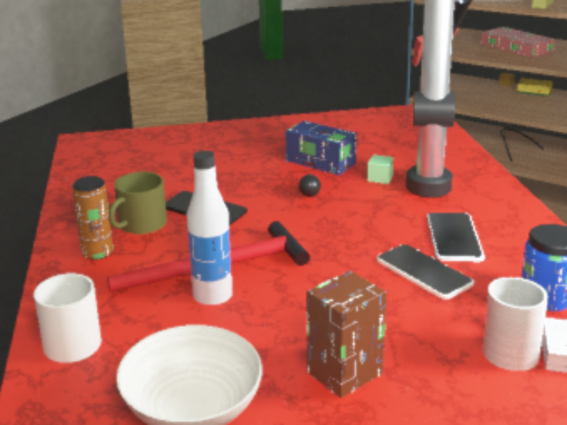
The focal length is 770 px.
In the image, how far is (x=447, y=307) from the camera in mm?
1155

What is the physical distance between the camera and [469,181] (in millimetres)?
1513

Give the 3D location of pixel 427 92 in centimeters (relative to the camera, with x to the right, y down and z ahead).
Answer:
(25.3, -21.3, 138.4)

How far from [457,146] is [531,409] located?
784mm

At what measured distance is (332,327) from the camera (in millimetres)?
950

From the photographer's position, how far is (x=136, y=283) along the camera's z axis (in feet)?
3.901

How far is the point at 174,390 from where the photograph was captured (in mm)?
990

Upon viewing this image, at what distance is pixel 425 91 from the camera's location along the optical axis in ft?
4.544

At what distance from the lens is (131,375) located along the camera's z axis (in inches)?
38.04

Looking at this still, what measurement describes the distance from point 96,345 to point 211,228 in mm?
226

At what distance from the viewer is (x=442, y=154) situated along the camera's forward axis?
143.5 cm

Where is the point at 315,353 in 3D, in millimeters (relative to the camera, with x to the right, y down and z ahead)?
(38, 176, 998)

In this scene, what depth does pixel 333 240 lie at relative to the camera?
52.10 inches

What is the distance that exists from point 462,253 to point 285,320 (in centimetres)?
32.7

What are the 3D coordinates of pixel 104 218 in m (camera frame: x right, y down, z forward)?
(-0.292, 0.010, 1.244)

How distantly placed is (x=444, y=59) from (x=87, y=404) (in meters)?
0.826
